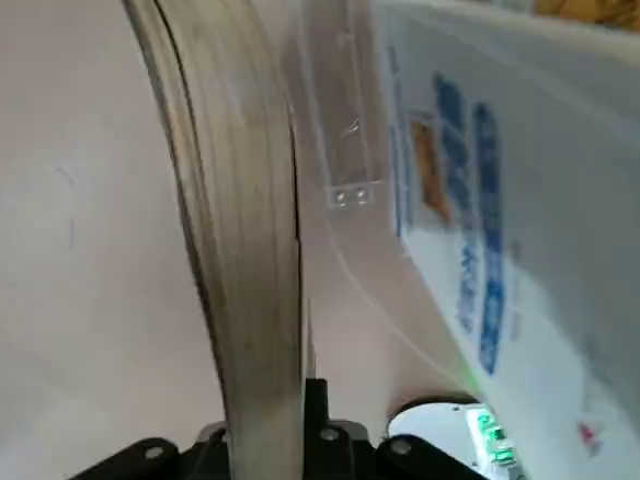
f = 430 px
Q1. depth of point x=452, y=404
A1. 63.1 cm

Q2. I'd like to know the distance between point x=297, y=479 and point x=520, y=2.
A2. 17.9 cm

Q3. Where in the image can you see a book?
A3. x=239, y=258

